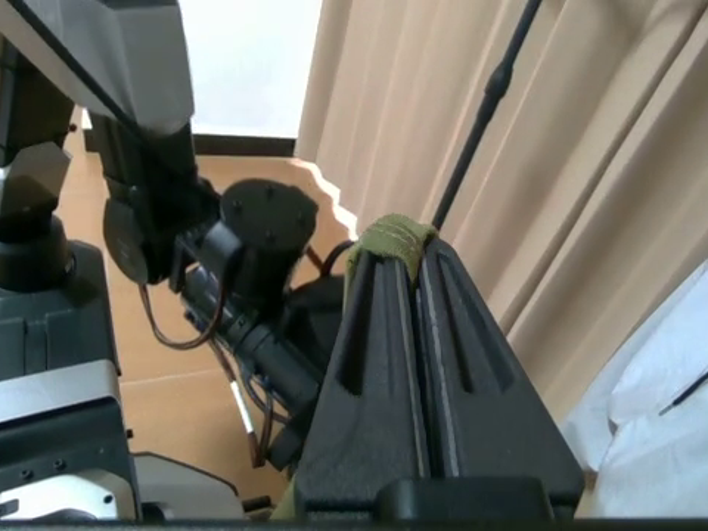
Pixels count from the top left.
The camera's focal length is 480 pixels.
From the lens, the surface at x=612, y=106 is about 66.8 cm away.
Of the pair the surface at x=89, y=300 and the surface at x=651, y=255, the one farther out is the surface at x=651, y=255.
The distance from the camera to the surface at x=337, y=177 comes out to 159.1 cm.
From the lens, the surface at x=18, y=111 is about 40.9 cm away.
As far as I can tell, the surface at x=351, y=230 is 158.6 cm from the camera.
